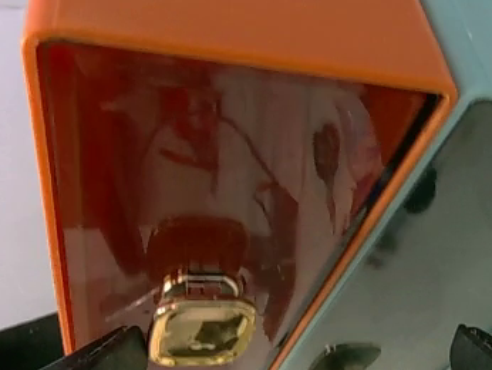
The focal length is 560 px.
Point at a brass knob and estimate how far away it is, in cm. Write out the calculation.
Pixel: (202, 323)
Edge pixels: (152, 318), (255, 318)
Size in the image = 255 - 152 = 103 px
True size ≈ 2.6 cm
Depth = focal length × true size / size in the image = 560 × 2.6 / 103 = 14.1 cm
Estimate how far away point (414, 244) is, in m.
0.145
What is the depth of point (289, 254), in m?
0.142
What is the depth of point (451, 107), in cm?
10.6
